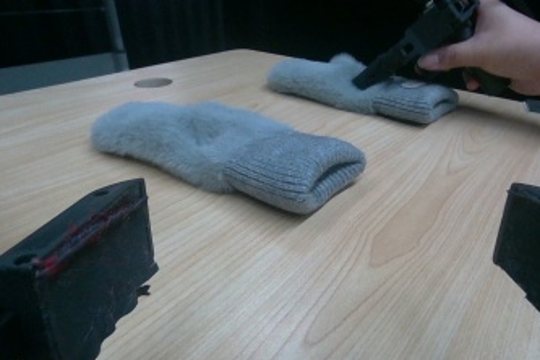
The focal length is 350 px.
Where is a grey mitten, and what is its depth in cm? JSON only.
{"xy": [411, 101], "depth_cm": 36.1}
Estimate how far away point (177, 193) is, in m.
0.243
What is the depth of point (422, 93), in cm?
36.3
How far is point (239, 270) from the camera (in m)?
0.182
